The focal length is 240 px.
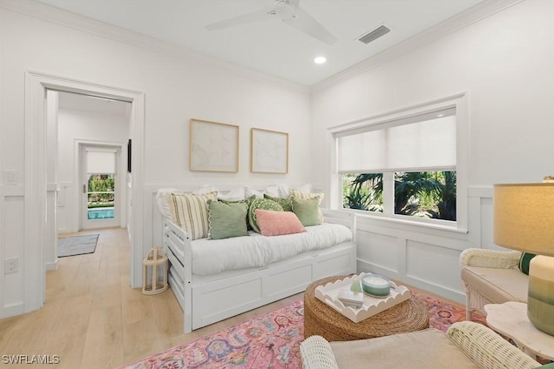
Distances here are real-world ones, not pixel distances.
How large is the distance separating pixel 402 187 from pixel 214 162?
2.32 meters

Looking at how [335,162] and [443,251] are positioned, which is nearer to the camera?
[443,251]

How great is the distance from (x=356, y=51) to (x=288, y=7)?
1.45 metres

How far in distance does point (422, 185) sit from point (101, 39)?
369 cm

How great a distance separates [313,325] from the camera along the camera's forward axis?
141cm

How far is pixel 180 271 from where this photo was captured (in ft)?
6.60

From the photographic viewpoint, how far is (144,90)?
2.59m

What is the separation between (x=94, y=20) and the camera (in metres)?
2.30

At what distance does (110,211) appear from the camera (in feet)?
18.9

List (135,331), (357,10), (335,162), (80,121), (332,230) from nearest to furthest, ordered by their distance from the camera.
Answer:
(135,331)
(357,10)
(332,230)
(335,162)
(80,121)

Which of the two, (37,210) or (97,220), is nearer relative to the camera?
(37,210)

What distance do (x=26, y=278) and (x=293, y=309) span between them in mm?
2313

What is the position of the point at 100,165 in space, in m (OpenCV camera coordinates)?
(-4.17, -0.44, 5.68)

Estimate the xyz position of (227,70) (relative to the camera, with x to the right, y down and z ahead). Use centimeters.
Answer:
(-64, -147, 311)

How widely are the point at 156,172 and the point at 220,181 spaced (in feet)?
2.46

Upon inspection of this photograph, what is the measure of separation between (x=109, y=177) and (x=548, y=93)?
734cm

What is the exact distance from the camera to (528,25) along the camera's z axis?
1885 millimetres

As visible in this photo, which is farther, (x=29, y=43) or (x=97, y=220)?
(x=97, y=220)

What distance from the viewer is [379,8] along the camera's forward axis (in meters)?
2.12

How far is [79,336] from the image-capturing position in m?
1.75

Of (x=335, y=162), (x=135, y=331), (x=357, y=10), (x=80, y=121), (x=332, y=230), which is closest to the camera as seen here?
(x=135, y=331)

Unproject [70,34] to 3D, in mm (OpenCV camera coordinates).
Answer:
(-1917, -1398, 2235)

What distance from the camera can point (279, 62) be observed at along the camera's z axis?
3075 millimetres
